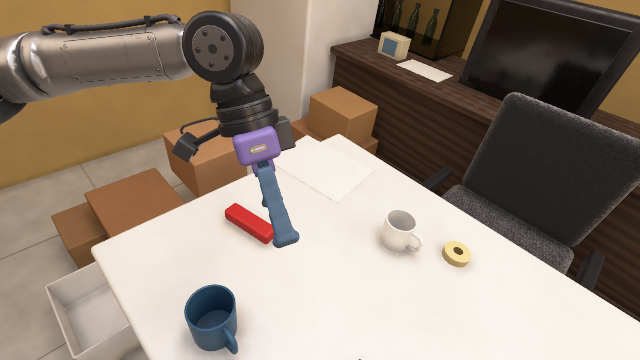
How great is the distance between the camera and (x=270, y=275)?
2.503 feet

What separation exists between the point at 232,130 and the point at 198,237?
1.834ft

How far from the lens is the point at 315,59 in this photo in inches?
73.70

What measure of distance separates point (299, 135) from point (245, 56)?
63.42 inches

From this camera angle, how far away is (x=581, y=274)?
1002mm

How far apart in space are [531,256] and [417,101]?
96.6 cm

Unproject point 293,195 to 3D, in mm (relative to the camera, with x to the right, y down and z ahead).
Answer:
(-80, 47, 977)

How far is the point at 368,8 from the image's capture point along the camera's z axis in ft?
6.425

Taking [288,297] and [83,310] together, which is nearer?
[288,297]

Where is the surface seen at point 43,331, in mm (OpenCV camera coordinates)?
(-1113, 610, 1301)

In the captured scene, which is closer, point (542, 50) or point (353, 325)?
point (353, 325)

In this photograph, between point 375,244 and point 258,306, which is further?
point 375,244

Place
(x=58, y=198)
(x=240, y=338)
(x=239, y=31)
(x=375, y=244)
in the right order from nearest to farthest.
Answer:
(x=239, y=31)
(x=240, y=338)
(x=375, y=244)
(x=58, y=198)

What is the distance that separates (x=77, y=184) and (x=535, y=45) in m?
2.484

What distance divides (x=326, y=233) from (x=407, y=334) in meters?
0.313

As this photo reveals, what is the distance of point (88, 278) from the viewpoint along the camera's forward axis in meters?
1.375

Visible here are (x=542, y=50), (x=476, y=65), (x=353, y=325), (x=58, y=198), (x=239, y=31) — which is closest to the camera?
(x=239, y=31)

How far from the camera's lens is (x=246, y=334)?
65.5 centimetres

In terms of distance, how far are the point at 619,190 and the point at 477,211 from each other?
0.446 metres

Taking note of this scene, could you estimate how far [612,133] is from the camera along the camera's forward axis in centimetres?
101.1

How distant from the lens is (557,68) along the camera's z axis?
1326mm

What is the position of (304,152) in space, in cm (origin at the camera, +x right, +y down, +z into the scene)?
(-5.5, -9.7, 114.5)

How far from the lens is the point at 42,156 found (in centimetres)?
189.0
